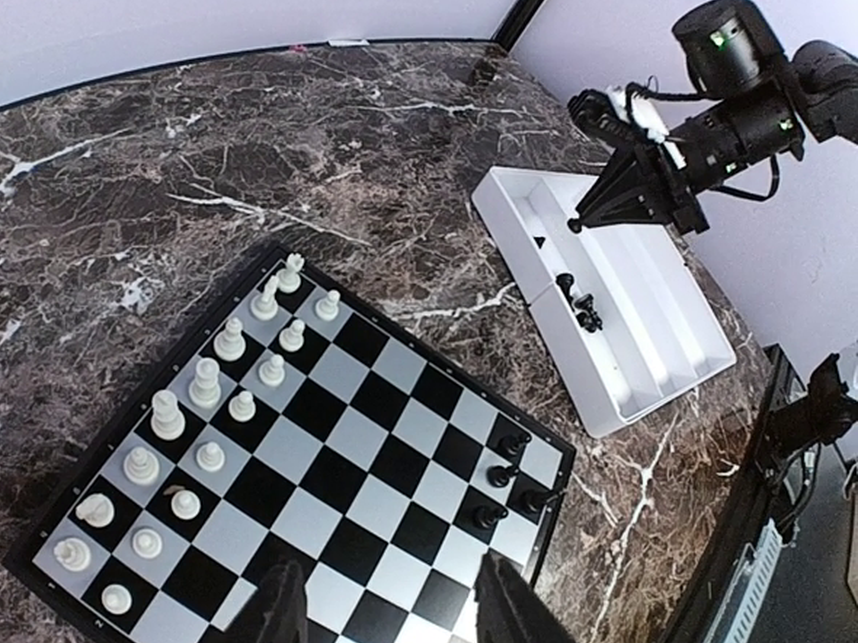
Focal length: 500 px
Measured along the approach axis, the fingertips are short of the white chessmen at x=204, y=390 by 6.4in.
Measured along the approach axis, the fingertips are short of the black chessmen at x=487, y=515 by 6.4in.
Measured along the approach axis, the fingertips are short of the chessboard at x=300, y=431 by 7.0in.
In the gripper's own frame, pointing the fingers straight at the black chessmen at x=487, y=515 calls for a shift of 2.6in to the right and 5.9in down.
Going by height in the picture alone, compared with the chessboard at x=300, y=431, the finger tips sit lower.
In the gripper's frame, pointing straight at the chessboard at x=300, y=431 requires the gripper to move down.
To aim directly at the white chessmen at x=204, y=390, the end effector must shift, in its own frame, down.
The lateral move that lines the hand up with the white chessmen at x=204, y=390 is 4.0in to the left.
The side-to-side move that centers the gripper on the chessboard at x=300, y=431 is 2.0in to the left.
